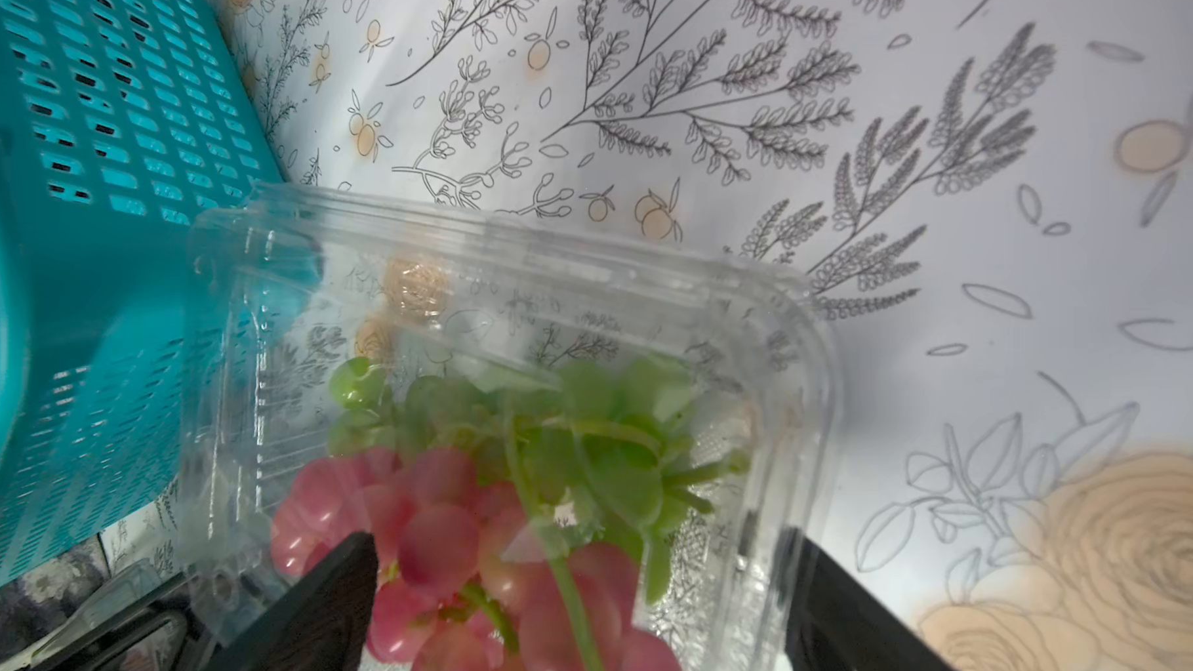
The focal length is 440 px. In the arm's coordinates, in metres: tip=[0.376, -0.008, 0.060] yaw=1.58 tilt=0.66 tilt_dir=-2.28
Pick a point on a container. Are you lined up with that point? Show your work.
Container: at (688, 474)
Where the gripper would land if it went straight down: (653, 470)
Error right in the picture ~ 0.015 m
Error up in the picture ~ 0.009 m
Picture right, in the arm's axes = (cos(yaw), sin(yaw)) = (cos(1.58), sin(1.58)) = (-0.009, 1.000)
Picture up, in the arm's axes = (-sin(yaw), cos(yaw)) = (-1.000, -0.009)
Move = error right * picture right + error up * picture up = 0.015 * (-0.009, 1.000) + 0.009 * (-1.000, -0.009) = (-0.009, 0.015) m
New position = tip + move = (0.376, -0.008) + (-0.009, 0.015) = (0.367, 0.007) m
Length of the move = sqrt((-0.009)**2 + 0.015**2) = 0.017 m
Lined up (within 0.02 m)? 0.017 < 0.02, so yes
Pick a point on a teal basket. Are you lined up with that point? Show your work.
Teal basket: at (101, 135)
Where the gripper would land if it went straight down: (653, 470)
Error right in the picture ~ -0.173 m
Error up in the picture ~ 0.103 m
Picture right, in the arm's axes = (cos(yaw), sin(yaw)) = (cos(1.58), sin(1.58)) = (-0.009, 1.000)
Picture up, in the arm's axes = (-sin(yaw), cos(yaw)) = (-1.000, -0.009)
Move = error right * picture right + error up * picture up = -0.173 * (-0.009, 1.000) + 0.103 * (-1.000, -0.009) = (-0.101, -0.174) m
New position = tip + move = (0.376, -0.008) + (-0.101, -0.174) = (0.275, -0.182) m
Length of the move = sqrt((-0.101)**2 + (-0.174)**2) = 0.201 m
Lined up (within 0.02 m)? 0.201 >= 0.02, so no
